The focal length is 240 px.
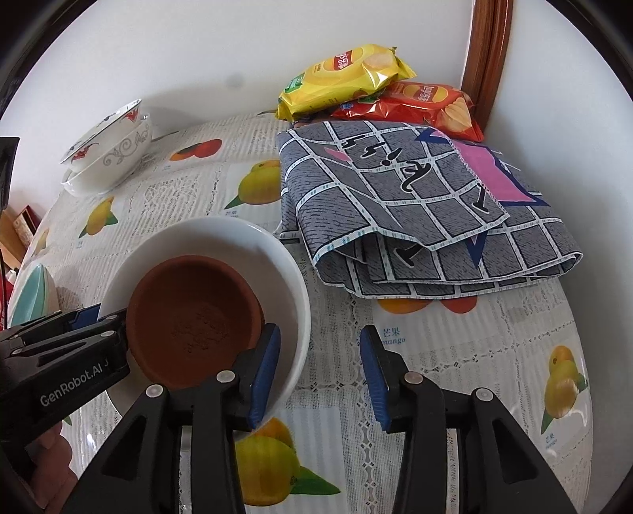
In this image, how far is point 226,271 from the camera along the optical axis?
0.385 feet

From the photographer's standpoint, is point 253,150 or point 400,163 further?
point 253,150

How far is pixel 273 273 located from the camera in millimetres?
122

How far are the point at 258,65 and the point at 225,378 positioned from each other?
0.448 m

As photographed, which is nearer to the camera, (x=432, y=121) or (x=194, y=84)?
(x=432, y=121)

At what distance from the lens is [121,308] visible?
4.17 inches

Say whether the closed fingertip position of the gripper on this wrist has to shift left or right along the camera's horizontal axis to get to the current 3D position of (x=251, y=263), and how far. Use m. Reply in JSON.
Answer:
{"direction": "left", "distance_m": 0.040}

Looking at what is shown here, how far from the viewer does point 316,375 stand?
137 mm

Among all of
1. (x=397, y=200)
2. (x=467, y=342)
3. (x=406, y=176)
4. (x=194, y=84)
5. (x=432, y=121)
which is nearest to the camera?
(x=467, y=342)

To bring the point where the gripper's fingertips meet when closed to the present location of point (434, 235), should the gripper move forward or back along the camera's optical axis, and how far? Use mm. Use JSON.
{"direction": "forward", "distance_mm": 27}

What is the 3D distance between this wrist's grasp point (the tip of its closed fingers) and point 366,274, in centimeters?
4.8

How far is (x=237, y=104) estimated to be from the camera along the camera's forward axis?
0.348 m

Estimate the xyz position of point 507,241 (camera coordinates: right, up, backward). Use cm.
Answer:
(15.2, 2.3, -15.6)

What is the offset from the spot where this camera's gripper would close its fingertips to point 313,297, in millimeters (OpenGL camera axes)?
(-6, 18, -35)

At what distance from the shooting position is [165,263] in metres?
0.112

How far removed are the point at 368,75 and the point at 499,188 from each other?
0.630ft

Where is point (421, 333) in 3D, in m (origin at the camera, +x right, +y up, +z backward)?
(0.066, -0.042, -0.149)

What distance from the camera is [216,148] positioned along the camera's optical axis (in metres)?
0.285

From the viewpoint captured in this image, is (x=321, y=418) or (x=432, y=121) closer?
(x=321, y=418)

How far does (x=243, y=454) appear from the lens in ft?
0.359

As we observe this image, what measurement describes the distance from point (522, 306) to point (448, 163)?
144mm

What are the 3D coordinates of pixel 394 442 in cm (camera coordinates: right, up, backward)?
(4.3, -10.1, -11.2)

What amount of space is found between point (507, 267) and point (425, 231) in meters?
0.076

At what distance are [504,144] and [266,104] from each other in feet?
1.468

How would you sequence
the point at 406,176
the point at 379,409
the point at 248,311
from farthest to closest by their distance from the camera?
the point at 406,176
the point at 248,311
the point at 379,409

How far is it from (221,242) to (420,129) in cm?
21.1

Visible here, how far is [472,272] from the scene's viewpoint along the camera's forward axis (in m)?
0.153
